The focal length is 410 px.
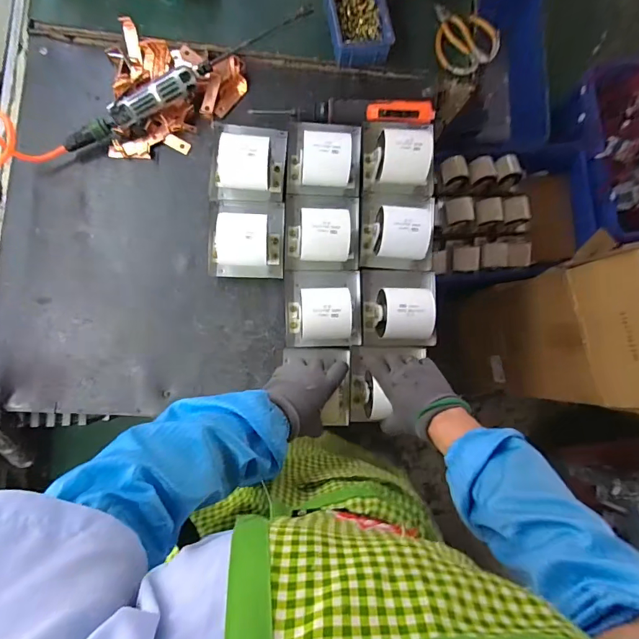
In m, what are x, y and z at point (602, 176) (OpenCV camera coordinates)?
(0.931, -0.471, 1.358)

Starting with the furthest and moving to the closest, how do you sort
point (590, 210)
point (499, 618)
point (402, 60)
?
point (590, 210), point (402, 60), point (499, 618)

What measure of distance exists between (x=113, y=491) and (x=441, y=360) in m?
1.305

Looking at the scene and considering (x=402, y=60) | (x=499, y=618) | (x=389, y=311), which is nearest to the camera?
(x=499, y=618)

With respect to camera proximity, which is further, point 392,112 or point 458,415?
point 392,112

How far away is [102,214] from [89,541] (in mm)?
562

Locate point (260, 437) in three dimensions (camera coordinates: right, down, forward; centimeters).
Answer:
(-6.4, 12.7, 43.5)

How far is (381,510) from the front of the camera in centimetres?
40.4

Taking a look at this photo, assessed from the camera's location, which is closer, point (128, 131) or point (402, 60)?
point (128, 131)

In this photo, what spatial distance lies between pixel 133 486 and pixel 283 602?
0.559ft

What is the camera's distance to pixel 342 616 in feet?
0.635

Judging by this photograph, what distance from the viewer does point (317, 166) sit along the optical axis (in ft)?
1.993

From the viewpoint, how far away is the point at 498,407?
1436mm

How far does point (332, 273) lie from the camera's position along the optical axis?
2.180 feet

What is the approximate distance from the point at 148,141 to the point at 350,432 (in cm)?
95.3

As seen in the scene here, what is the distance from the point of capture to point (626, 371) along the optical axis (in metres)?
0.800

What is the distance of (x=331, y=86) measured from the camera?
0.726 meters

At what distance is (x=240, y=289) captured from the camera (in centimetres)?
66.9

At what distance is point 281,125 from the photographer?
691 millimetres

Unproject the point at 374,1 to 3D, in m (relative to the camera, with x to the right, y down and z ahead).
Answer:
(0.091, -0.532, 0.690)

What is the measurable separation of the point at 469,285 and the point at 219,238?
3.320 feet

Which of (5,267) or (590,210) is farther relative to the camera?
(590,210)

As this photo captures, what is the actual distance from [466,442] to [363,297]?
11.50 inches
